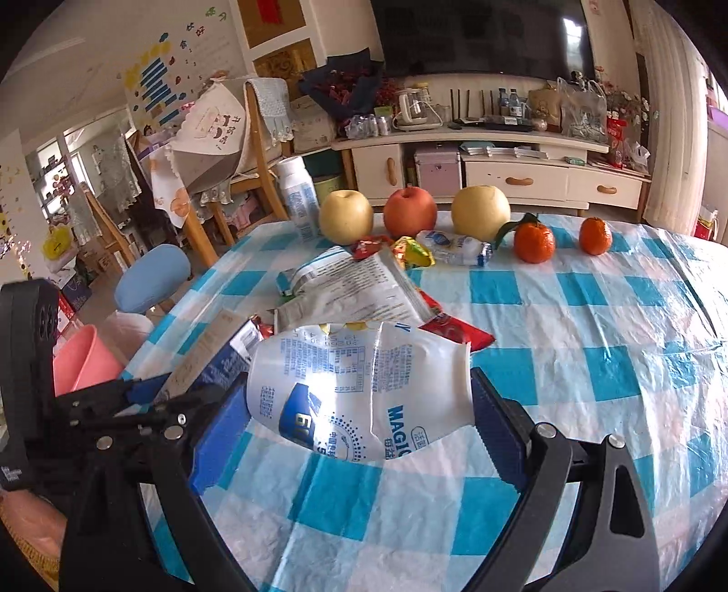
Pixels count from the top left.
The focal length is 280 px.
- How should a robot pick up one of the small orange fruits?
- Grip it gently around its sides so the soft fruit isn't squashed and doesn't roll away.
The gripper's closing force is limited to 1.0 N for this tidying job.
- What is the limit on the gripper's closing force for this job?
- The closing force is limited to 1.0 N.
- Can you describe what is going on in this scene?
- A gripper is holding a white printed package above a table in a home living area. Round fruits, a white bottle and several other packages are spread over the table. Behind it are a large dark screen, a low cabinet and a wooden chair draped with cloth.
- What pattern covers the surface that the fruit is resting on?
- Blue and white checks
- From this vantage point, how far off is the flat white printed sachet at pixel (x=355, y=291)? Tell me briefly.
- The flat white printed sachet at pixel (x=355, y=291) sits 255mm from the camera.
